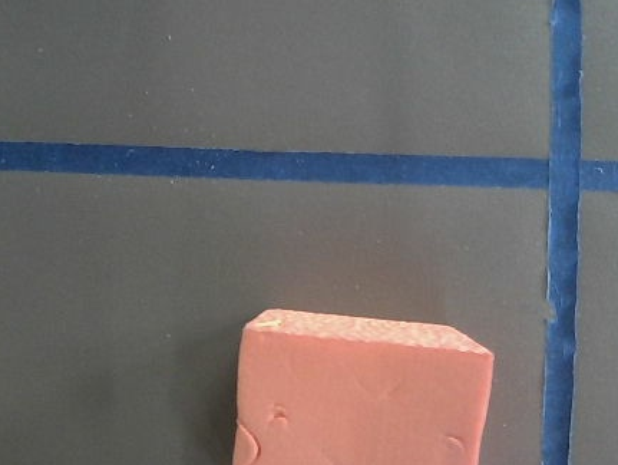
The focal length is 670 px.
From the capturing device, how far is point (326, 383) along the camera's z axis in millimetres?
155

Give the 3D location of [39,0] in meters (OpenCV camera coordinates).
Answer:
(-0.090, -0.078, 0.225)

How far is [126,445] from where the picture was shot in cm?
21.6

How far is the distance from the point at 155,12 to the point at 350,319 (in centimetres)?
12.0

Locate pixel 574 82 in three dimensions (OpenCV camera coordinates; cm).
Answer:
(8.6, -4.8, 21.7)

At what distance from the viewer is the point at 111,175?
221 millimetres

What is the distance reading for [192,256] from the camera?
0.717 feet

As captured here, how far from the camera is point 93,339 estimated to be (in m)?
0.22

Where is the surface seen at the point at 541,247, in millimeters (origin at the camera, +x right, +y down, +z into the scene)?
(75, 5, 214)

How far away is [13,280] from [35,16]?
8.9 centimetres

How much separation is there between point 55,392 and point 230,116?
0.351 ft

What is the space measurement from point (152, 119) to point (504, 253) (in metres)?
0.12

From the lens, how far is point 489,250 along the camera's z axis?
215 millimetres

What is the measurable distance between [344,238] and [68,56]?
11.0 cm

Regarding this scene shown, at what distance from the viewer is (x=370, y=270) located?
0.709 feet

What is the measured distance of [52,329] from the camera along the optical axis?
0.22 metres

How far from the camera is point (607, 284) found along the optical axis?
213mm

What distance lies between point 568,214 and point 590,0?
7.0cm
